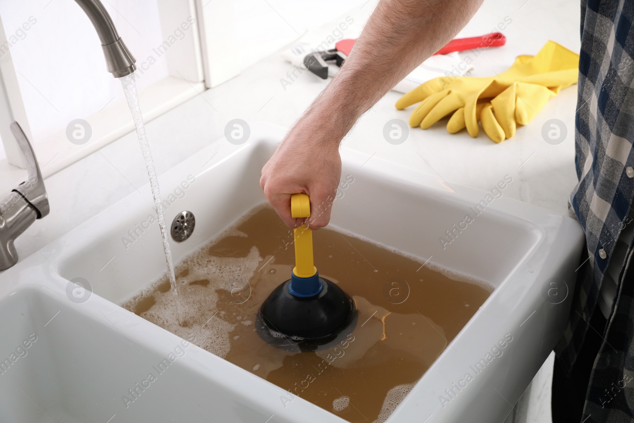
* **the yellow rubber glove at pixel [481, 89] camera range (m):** 1.32
